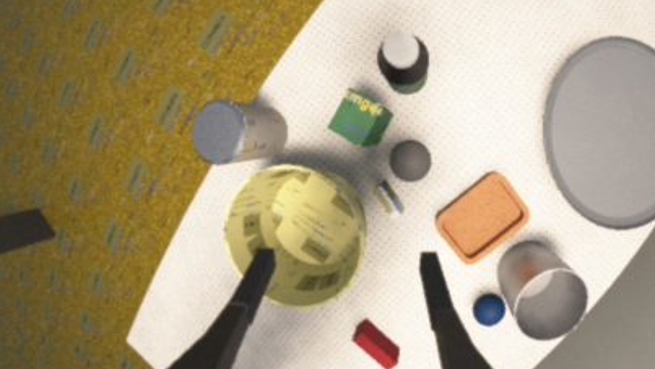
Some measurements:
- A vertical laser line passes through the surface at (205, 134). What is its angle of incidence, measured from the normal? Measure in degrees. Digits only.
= 0
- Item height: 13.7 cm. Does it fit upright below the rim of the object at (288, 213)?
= Nope
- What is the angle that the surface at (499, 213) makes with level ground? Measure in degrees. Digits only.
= 0
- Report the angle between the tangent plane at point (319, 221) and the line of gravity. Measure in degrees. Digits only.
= 90
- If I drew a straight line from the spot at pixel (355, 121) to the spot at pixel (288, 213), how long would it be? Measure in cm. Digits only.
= 19.3
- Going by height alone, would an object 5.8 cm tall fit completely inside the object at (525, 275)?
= Yep
